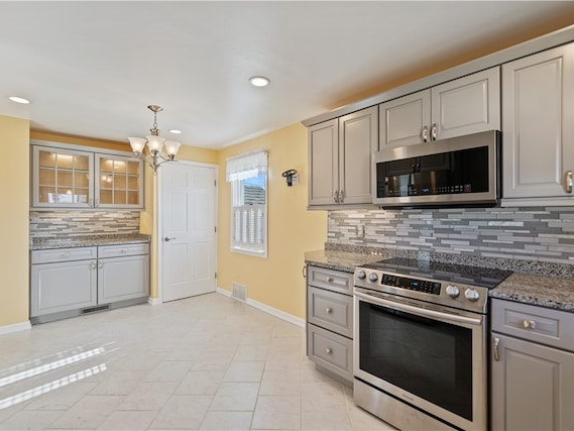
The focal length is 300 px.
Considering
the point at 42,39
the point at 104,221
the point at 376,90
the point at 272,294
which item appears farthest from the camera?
the point at 104,221

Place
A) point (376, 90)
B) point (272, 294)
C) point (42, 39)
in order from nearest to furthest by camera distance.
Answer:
1. point (42, 39)
2. point (376, 90)
3. point (272, 294)

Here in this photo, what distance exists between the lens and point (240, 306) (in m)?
4.29

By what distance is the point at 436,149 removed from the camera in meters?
1.92

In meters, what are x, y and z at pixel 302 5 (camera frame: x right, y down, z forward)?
(0.08, -1.10, 1.54)

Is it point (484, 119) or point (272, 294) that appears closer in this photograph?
point (484, 119)

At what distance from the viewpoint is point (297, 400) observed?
85.0 inches

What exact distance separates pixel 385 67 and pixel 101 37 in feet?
6.22

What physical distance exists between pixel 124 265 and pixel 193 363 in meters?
2.24

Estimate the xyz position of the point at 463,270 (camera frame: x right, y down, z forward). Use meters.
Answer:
(1.20, 0.37, 1.96)

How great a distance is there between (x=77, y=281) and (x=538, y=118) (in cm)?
488

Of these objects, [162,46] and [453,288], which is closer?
[453,288]

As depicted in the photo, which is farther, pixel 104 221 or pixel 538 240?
pixel 104 221

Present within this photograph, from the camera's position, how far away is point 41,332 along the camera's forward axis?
3450mm

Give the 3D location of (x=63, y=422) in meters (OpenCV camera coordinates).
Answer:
(-1.45, 1.34, 1.97)

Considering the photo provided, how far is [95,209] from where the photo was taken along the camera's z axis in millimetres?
4235

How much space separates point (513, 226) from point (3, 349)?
15.1 ft

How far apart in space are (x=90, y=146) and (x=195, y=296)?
267 cm

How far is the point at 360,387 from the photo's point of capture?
6.75ft

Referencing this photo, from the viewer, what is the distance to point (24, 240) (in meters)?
3.54

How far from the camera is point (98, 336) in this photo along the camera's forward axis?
3.32 meters

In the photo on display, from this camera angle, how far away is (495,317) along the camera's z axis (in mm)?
1468

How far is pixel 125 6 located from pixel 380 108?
1.75m
